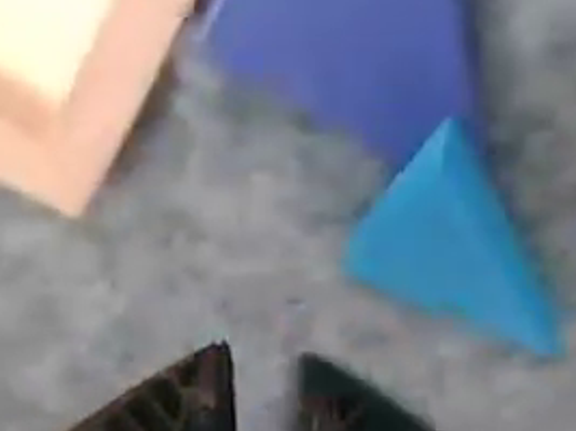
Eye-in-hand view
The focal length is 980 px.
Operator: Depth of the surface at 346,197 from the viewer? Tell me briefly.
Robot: Roughly 14.5 centimeters from the viewpoint.
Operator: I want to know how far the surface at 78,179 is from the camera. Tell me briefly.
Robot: Roughly 14.0 centimeters.
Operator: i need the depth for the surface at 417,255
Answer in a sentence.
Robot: Its depth is about 13.9 centimeters.
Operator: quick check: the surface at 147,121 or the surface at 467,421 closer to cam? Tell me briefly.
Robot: The surface at 147,121, it seems.
